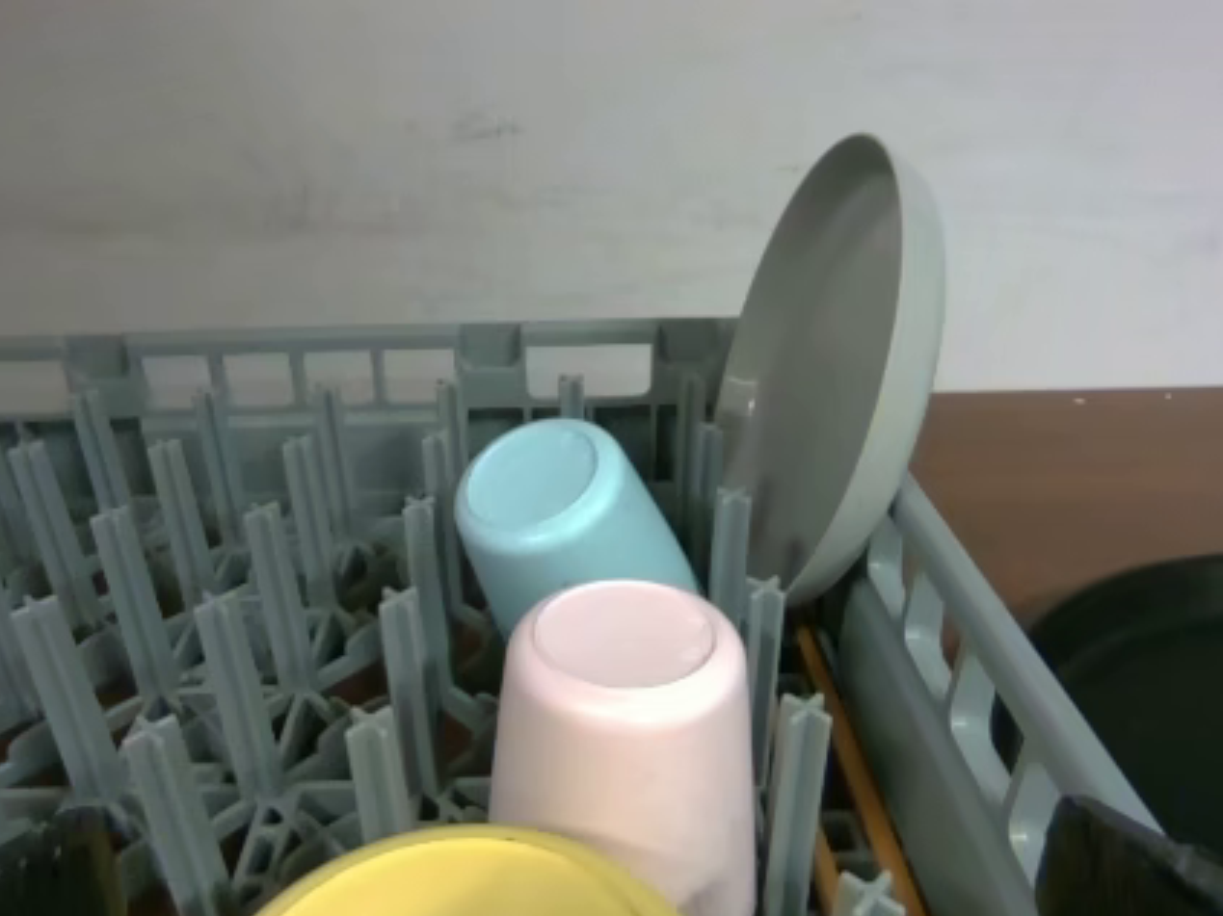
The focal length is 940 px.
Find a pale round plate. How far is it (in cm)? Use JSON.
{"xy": [825, 388], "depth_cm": 38.7}
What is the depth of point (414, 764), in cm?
29.9
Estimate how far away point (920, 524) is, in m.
0.293
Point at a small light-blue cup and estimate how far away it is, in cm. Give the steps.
Position in the image: (562, 524)
Endpoints: (474, 562), (646, 493)
Size in pixels = sqrt((646 - 474)^2 + (562 - 493)^2) = 185 px
Real size: about 5.8 cm
Depth = focal length * real size / size in pixels = 940 * 5.8 / 185 = 29.5 cm
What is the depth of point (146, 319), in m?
0.598
